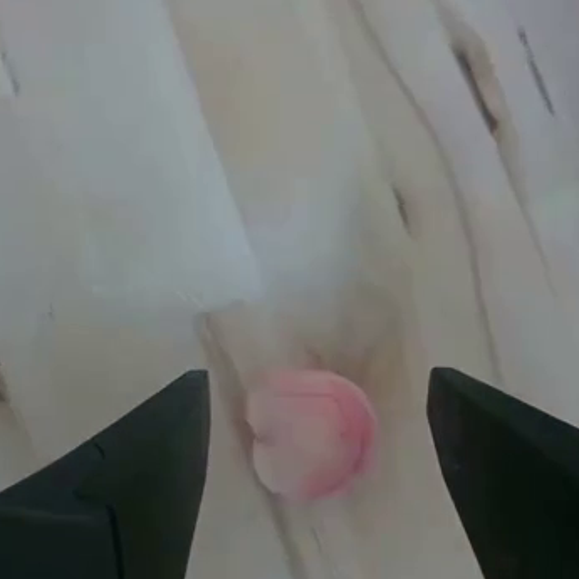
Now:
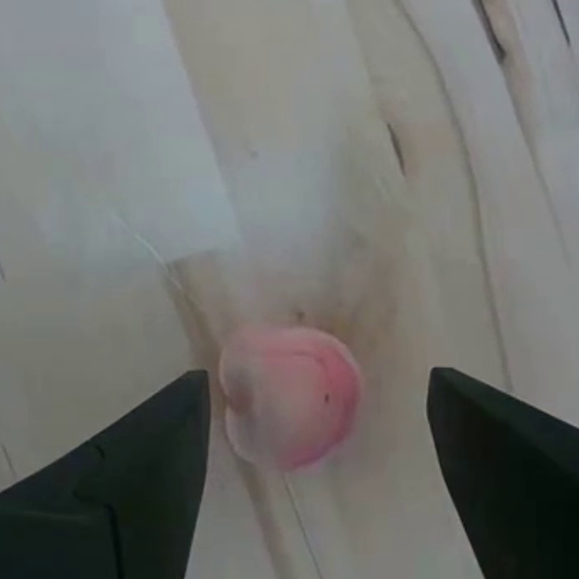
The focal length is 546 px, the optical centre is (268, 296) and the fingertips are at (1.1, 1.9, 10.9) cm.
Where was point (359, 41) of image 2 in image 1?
[367, 117]
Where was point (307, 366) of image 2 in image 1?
[325, 406]
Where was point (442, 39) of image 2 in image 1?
[439, 112]
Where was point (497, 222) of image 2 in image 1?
[494, 273]
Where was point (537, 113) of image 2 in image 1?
[527, 173]
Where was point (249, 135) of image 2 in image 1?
[270, 201]
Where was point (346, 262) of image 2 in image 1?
[358, 312]
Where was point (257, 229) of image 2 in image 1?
[278, 283]
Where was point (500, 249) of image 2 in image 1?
[497, 297]
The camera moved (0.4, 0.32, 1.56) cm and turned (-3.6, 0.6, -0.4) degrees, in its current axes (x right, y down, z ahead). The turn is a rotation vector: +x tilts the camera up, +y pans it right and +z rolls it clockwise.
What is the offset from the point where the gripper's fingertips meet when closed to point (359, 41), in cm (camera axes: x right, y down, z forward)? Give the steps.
In image 1: (367, 117)
Lens distortion: small
Without the rotation = (367, 117) rotated by (3.6, -0.6, 0.4) degrees = (365, 79)
Shift in y = 79 − 41 = 38 px
Pixels from centre = 79 − 296 = -217 px
Depth = (focal length × move down − pixels from centre × move ahead) ÷ shift = (546 × 0.32 − (-217) × 1.56) ÷ 38 = (174.72 − (-338.52)) ÷ 38 = 513.24 ÷ 38 = 13.5 cm
Right of the camera = (x − centre x) × depth ÷ focal length = (359 − 268) × 13.5 ÷ 546 = 2.2 cm
Down from the camera = (y − centre y) × depth ÷ focal length = (41 − 296) × 13.5 ÷ 546 = -6.3 cm
Offset = (right, down, depth) − fingertips = (2.2, -6.3, 13.5) − (1.1, 1.9, 10.9) = (1.1, -8.2, 2.6) cm
Between the fingers? no
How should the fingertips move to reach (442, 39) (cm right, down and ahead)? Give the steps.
In image 1: (439, 112)
Lens distortion: small
Without the rotation = (439, 112) rotated by (3.6, -0.6, 0.4) degrees = (438, 75)
Shift in y = 75 − 39 = 36 px
Pixels from centre = 75 − 296 = -221 px
Depth = (focal length × move down − pixels from centre × move ahead) ÷ shift = (546 × 0.32 − (-221) × 1.56) ÷ 36 = (174.72 − (-344.76)) ÷ 36 = 519.48 ÷ 36 = 14.4 cm
Right of the camera = (x − centre x) × depth ÷ focal length = (442 − 268) × 14.4 ÷ 546 = 4.6 cm
Down from the camera = (y − centre y) × depth ÷ focal length = (39 − 296) × 14.4 ÷ 546 = -6.8 cm
Offset = (right, down, depth) − fingertips = (4.6, -6.8, 14.4) − (1.1, 1.9, 10.9) = (3.5, -8.7, 3.5) cm
Between the fingers? no
